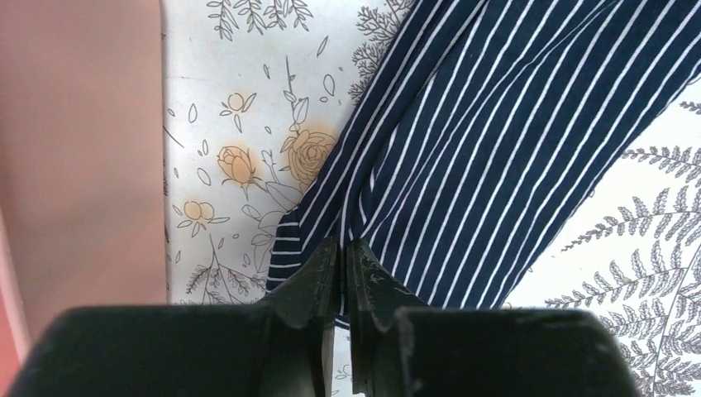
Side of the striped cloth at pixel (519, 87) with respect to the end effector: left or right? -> right
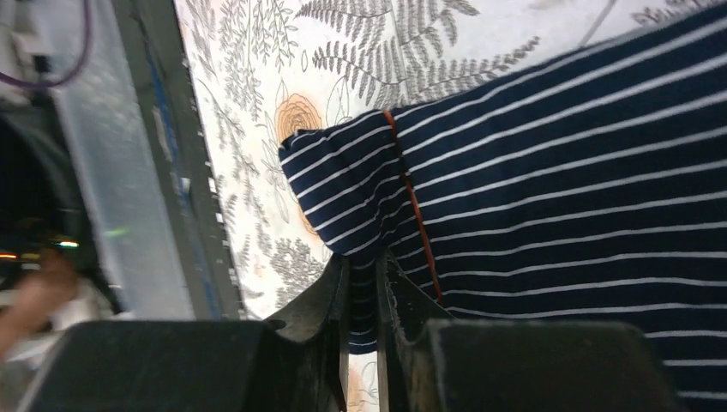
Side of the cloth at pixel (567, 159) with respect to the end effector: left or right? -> right
